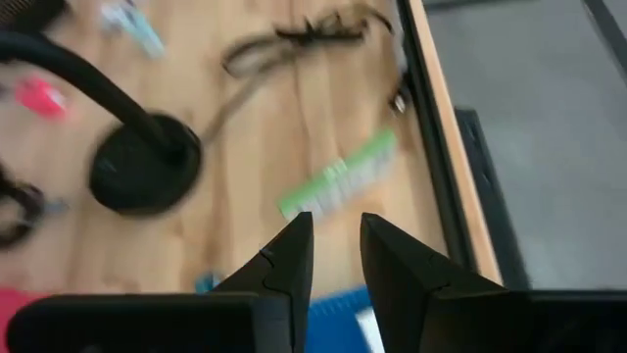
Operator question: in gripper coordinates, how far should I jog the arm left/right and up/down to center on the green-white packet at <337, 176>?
The gripper should go 1 cm right and 4 cm down.

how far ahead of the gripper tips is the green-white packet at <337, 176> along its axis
Estimated 15 cm.

